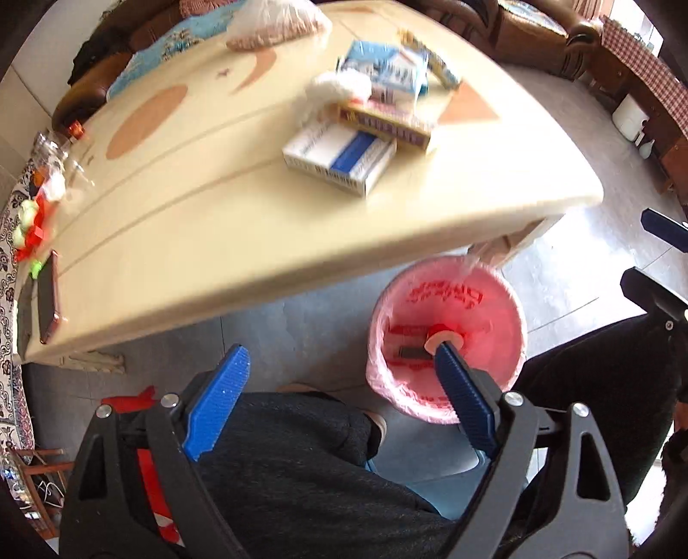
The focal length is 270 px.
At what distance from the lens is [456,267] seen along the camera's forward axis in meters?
0.405

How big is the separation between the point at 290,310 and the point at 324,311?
0.304ft

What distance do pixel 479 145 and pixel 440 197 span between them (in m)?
0.094

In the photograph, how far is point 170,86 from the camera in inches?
14.28

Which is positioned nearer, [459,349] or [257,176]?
[257,176]

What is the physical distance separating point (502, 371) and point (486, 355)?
78mm

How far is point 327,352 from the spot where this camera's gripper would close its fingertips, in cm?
54.1

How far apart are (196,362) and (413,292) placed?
636mm

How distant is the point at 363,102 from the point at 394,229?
126 millimetres

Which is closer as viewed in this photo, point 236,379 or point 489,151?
point 236,379

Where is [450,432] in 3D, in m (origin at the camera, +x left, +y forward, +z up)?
(-0.274, 0.557, -0.403)

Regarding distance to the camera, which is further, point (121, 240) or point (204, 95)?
point (204, 95)

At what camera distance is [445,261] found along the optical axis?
0.399 m

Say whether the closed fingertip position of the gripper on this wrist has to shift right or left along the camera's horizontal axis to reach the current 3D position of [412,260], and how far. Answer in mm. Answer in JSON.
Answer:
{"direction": "right", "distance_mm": 64}

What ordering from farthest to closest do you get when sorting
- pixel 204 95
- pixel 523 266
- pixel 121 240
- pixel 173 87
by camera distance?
pixel 523 266 > pixel 173 87 > pixel 204 95 > pixel 121 240

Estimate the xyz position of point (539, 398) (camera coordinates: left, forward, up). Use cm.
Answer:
(-32.9, 32.2, -20.6)

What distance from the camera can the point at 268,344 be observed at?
26.20 inches

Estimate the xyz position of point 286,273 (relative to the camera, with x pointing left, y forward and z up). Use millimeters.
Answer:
(47, 212, 3)

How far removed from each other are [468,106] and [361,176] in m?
0.200

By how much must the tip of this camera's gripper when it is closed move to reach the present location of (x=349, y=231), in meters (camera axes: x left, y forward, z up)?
(-0.005, 0.082, 0.072)

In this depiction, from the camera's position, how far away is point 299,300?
69.4cm

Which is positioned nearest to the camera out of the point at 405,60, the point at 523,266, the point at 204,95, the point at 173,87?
the point at 405,60

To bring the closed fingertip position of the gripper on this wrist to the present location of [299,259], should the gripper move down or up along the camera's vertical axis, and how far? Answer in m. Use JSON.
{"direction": "up", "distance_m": 0.049}

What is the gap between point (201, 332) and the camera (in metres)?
0.691

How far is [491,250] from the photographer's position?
44.3 cm

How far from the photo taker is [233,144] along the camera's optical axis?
260 mm

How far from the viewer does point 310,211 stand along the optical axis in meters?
0.221
